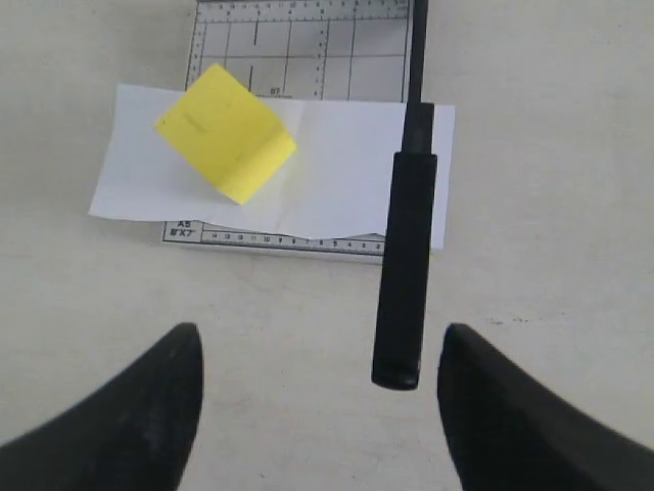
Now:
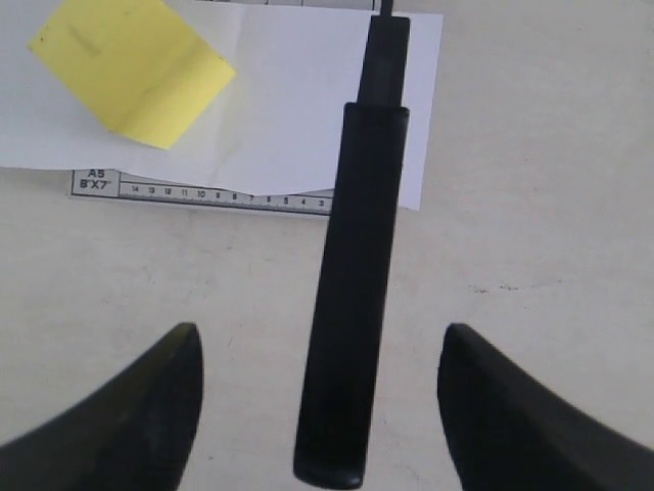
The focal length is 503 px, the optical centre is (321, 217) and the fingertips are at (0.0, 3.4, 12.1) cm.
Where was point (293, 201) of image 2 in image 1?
[341, 243]
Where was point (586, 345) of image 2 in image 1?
[590, 368]
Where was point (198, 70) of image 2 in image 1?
[275, 143]
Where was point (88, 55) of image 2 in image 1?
[198, 133]
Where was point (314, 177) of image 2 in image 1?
[358, 221]
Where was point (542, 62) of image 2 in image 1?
[536, 142]
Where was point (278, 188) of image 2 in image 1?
[329, 234]
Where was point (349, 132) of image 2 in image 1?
[398, 170]
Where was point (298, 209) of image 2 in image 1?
[345, 250]
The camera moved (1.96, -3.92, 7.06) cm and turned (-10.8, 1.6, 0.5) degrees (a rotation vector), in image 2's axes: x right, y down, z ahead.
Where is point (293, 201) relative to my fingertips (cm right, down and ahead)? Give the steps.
Same point in image 1: (341, 243)
Lens distortion: small
Corrected for the turn = (341, 243) rotated by (10.8, -1.6, -0.5) degrees = (327, 148)
Disparity in y = 148 - 201 = -53 px
Pixels from centre = 148 - 217 = -69 px
Depth = (focal length * move down - pixels from centre * move ahead) / disparity = (503 * (-3.92) - (-69) * 7.06) / (-53) = (-1971.76 - (-487.14)) / (-53) = -1484.62 / (-53) = 28.0 cm
Right of the camera = (x - centre x) * depth / focal length = (293 - 321) * 28.0 / 503 = -1.6 cm
Down from the camera = (y - centre y) * depth / focal length = (201 - 217) * 28.0 / 503 = -0.9 cm
Offset = (right, down, depth) - fingertips = (-1.6, -0.9, 28.0) - (0.0, 3.4, 12.1) = (-1.6, -4.3, 15.9) cm
Between the fingers? no
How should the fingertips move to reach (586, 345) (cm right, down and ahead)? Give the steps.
Same point in image 1: (590, 368)
Lens distortion: small
Corrected for the turn = (590, 368) rotated by (10.8, -1.6, -0.5) degrees = (564, 266)
Disparity in y = 266 - 345 = -79 px
Pixels from centre = 266 - 217 = 49 px
Depth = (focal length * move down - pixels from centre * move ahead) / disparity = (503 * (-3.92) - 49 * 7.06) / (-79) = (-1971.76 - 345.94) / (-79) = -2317.7 / (-79) = 29.3 cm
Right of the camera: about 15.1 cm
Down from the camera: about 7.4 cm
Offset = (right, down, depth) - fingertips = (15.1, 7.4, 29.3) - (0.0, 3.4, 12.1) = (15.1, 4.0, 17.2) cm
Between the fingers? no
